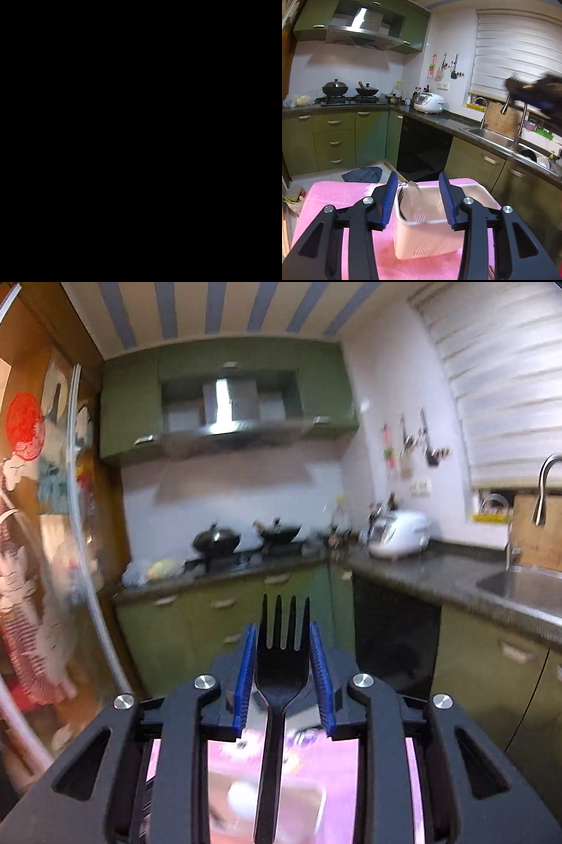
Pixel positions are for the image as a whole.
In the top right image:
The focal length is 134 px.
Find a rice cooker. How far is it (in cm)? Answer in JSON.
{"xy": [428, 102], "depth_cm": 127.0}
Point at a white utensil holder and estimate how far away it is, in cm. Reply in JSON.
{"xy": [430, 245], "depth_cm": 16.0}
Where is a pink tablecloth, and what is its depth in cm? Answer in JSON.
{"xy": [332, 195], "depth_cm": 28.9}
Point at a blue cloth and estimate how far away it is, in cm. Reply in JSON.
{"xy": [363, 174], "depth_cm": 147.6}
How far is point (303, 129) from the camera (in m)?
0.910
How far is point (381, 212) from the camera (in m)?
0.072
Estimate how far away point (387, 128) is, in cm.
157.3
